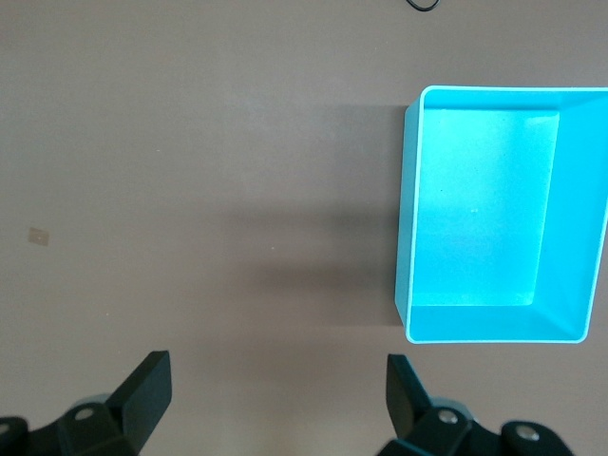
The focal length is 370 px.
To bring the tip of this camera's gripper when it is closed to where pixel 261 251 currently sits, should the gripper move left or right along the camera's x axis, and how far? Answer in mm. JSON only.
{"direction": "left", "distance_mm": 57}

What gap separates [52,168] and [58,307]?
21.5 centimetres

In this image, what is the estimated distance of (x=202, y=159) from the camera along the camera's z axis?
530 mm

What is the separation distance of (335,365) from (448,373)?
0.185m

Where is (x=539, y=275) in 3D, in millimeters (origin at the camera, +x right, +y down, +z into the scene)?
(359, 72, 562)

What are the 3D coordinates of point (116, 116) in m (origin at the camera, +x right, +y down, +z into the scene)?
(-0.270, -0.161, 0.519)

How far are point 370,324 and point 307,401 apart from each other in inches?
6.64

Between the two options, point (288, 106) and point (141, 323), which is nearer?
point (288, 106)

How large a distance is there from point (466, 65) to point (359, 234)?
0.921 ft

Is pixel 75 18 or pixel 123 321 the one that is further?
pixel 123 321

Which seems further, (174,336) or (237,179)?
(174,336)

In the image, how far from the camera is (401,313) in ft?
1.589

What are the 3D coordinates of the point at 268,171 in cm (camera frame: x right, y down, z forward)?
(-5.5, -8.4, 53.4)

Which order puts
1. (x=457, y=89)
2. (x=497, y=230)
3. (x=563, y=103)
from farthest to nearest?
(x=497, y=230) → (x=563, y=103) → (x=457, y=89)

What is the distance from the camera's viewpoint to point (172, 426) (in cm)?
60.9

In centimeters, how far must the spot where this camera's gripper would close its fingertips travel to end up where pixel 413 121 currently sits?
38.5

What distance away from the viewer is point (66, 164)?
0.530 meters

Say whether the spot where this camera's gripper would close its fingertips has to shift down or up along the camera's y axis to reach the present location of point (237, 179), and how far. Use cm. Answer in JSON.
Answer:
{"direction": "up", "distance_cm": 13.3}

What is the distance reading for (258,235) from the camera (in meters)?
0.552

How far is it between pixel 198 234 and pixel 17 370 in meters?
0.379

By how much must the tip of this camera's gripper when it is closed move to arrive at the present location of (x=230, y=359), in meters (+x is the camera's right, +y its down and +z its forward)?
(-0.111, 0.149, 0.424)

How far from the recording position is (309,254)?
1.828ft

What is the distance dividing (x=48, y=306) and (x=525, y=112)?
772 mm

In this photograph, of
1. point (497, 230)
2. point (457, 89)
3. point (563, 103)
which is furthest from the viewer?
point (497, 230)

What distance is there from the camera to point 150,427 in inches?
5.17

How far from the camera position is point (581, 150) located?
47.7cm

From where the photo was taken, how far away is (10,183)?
53.5 centimetres
